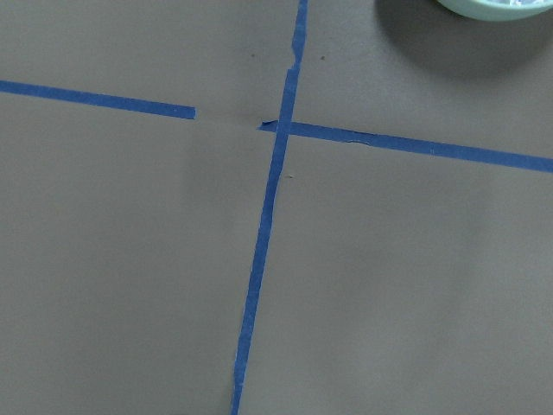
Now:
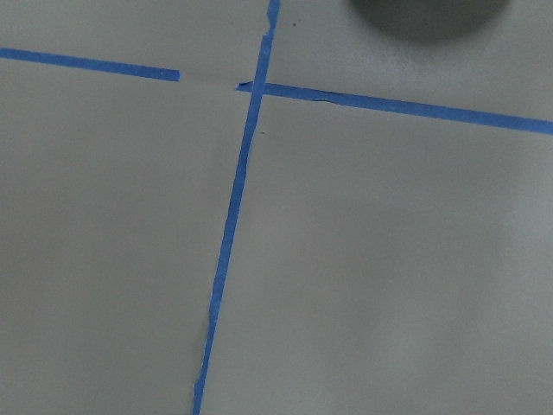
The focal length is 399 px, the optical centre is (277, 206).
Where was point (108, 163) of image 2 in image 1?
[117, 210]
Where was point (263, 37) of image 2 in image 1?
[289, 71]
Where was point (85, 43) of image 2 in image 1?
[86, 75]
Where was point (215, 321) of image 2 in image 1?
[241, 383]
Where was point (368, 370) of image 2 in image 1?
out of view
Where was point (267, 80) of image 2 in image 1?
[293, 119]
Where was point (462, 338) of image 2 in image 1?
[509, 398]
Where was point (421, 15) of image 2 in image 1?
[461, 50]
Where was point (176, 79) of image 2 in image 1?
[192, 117]
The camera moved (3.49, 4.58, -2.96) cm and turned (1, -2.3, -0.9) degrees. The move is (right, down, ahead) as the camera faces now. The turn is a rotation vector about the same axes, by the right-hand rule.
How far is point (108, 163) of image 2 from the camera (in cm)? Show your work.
Same point in image 1: (117, 210)
Lens distortion: small
Without the rotation = (117, 210) rotated by (-1, 2.3, 0.9) degrees = (135, 215)
Shift in y = 215 − 163 = 52 px
Pixels from centre = 215 − 206 = 9 px
Depth = (focal length × move down − pixels from centre × move ahead) ÷ shift = (399 × 4.58 − 9 × (-2.96)) ÷ 52 = (1827.42 − (-26.64)) ÷ 52 = 1854.06 ÷ 52 = 35.7 cm
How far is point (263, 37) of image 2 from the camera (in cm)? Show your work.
Same point in image 1: (289, 71)
Lens distortion: small
Without the rotation = (289, 71) rotated by (-1, 2.3, 0.9) degrees = (307, 79)
Shift in x = 307 − 263 = 44 px
Pixels from centre = 307 − 277 = 30 px
Depth = (focal length × move right − pixels from centre × move ahead) ÷ shift = (399 × 3.49 − 30 × (-2.96)) ÷ 44 = (1392.51 − (-88.8)) ÷ 44 = 1481.31 ÷ 44 = 33.7 cm
